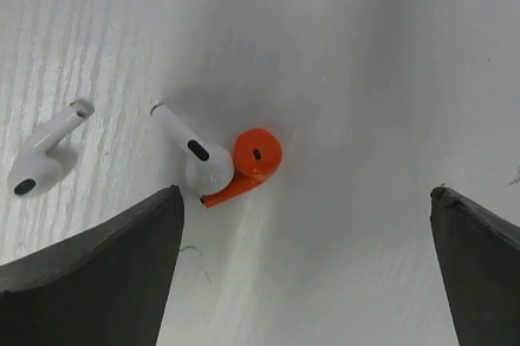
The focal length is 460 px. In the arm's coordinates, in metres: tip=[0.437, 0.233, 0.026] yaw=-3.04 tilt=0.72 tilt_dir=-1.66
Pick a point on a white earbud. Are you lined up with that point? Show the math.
White earbud: at (34, 173)
Going straight down, the gripper lands at: (301, 186)
Offset right in the image ≈ -0.080 m
Offset up in the image ≈ 0.012 m
Image right, in the arm's axes = (cos(yaw), sin(yaw)) = (cos(-3.04), sin(-3.04)) = (-0.995, -0.101)
Image up, in the arm's axes = (-sin(yaw), cos(yaw)) = (0.101, -0.995)
Move = offset right · image right + offset up · image up = -0.080 · (-0.995, -0.101) + 0.012 · (0.101, -0.995) = (0.081, -0.004) m
Goal = tip + move = (0.437, 0.233) + (0.081, -0.004) = (0.518, 0.229) m
Length of the move = √(0.081² + (-0.004)²) = 0.081 m
Lined up (within 0.02 m)? 0.081 ≥ 0.02, so no
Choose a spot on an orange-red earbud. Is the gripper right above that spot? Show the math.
Orange-red earbud: at (258, 151)
Going straight down, the gripper lands at: (301, 186)
Offset right in the image ≈ -0.015 m
Offset up in the image ≈ 0.016 m
Image right, in the arm's axes = (cos(yaw), sin(yaw)) = (cos(-3.04), sin(-3.04)) = (-0.995, -0.101)
Image up, in the arm's axes = (-sin(yaw), cos(yaw)) = (0.101, -0.995)
Move = offset right · image right + offset up · image up = -0.015 · (-0.995, -0.101) + 0.016 · (0.101, -0.995) = (0.017, -0.014) m
Goal = tip + move = (0.437, 0.233) + (0.017, -0.014) = (0.454, 0.219) m
Length of the move = √(0.017² + (-0.014)²) = 0.022 m
Lined up (within 0.02 m)? 0.022 ≥ 0.02, so no
